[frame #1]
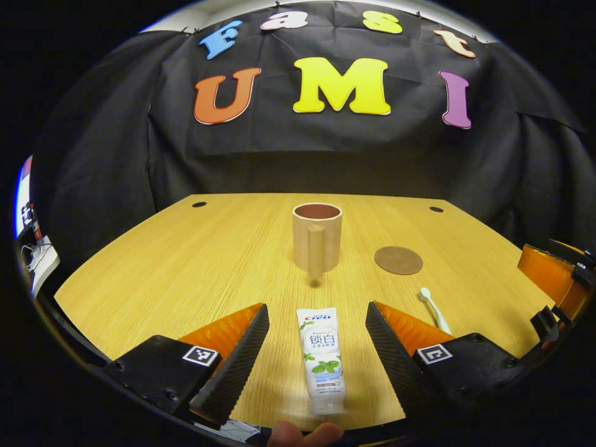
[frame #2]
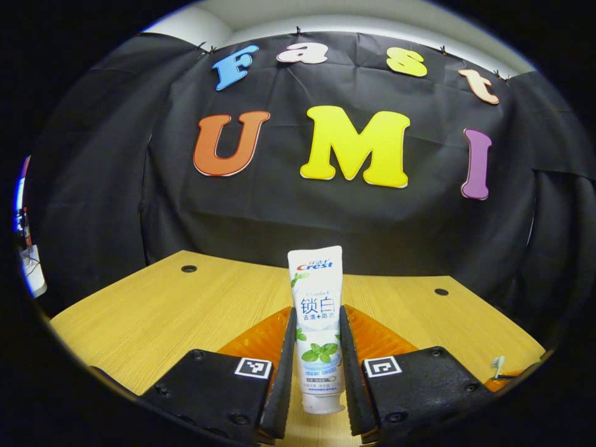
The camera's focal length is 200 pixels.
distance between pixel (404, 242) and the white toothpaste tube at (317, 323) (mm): 549
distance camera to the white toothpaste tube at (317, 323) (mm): 122
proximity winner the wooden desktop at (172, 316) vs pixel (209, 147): wooden desktop at (172, 316)
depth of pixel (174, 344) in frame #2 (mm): 224
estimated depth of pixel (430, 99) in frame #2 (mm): 465
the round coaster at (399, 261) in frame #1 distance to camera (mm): 296
